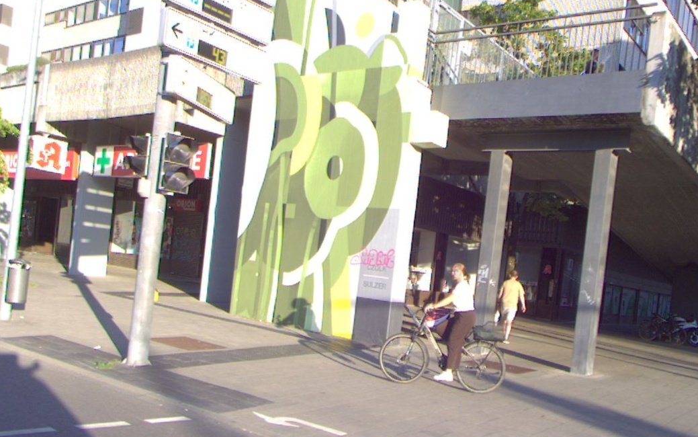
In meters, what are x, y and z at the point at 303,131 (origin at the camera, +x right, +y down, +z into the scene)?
(-1.01, -1.89, 15.53)

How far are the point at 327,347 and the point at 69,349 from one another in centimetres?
466

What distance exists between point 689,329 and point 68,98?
74.0ft

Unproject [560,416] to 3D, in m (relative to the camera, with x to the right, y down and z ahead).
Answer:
(2.80, 2.52, 8.47)

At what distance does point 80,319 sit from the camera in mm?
13690

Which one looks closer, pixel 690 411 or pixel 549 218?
pixel 690 411

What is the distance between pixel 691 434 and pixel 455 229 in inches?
802

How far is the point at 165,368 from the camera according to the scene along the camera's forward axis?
943 centimetres

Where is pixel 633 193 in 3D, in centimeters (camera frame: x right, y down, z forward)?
(774, -64, 1787)

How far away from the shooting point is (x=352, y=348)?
12930 millimetres

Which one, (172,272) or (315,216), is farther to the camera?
(172,272)

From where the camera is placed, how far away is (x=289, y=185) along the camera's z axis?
15637 mm

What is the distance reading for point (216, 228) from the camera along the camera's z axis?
61.7 feet

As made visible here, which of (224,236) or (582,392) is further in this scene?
(224,236)

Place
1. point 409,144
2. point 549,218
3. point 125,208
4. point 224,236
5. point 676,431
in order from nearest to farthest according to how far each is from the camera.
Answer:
point 676,431 → point 409,144 → point 224,236 → point 549,218 → point 125,208

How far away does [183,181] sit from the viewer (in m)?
9.16

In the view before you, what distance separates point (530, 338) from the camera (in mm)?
18490

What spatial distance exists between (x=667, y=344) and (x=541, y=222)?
751 centimetres

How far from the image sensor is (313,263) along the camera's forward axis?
14.9 m

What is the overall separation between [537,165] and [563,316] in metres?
14.3

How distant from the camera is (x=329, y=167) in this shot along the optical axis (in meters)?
14.9

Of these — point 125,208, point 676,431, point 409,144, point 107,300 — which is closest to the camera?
point 676,431

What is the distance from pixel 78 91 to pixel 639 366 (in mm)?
17767
